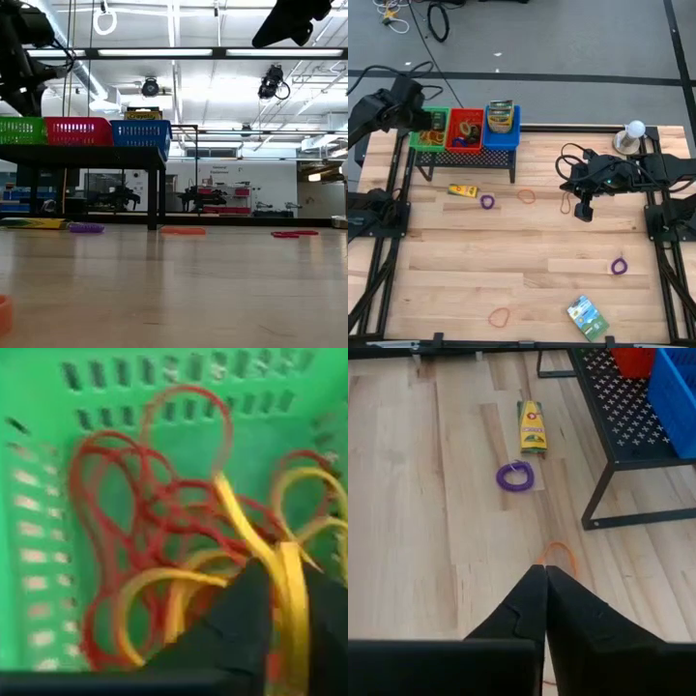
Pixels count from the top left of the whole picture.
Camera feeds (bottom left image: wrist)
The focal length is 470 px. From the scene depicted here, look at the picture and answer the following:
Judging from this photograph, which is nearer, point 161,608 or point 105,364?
point 105,364

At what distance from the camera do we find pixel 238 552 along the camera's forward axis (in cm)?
15.3

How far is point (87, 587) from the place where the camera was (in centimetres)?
16.1

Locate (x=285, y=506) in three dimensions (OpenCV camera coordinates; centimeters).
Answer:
(4.0, -0.5, 16.3)

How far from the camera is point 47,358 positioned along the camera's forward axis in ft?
0.405

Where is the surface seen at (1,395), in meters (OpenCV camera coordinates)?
(-0.042, -0.032, 0.122)

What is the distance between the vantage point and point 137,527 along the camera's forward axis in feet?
0.533

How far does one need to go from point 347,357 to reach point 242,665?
11.2 centimetres

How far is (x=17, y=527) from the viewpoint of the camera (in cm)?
12.1

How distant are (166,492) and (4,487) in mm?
60

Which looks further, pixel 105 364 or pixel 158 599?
pixel 158 599

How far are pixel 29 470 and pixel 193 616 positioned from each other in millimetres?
67

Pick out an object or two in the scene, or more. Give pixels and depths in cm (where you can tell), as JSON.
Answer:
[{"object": "yellow rubber band", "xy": [288, 617]}, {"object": "green basket", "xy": [20, 499], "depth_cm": 12.6}]

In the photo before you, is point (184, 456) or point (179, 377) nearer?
point (179, 377)

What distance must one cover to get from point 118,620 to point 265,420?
0.087m

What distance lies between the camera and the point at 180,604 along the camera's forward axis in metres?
0.149

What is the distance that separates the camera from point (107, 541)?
162 millimetres

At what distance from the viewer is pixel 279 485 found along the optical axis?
15.7 centimetres
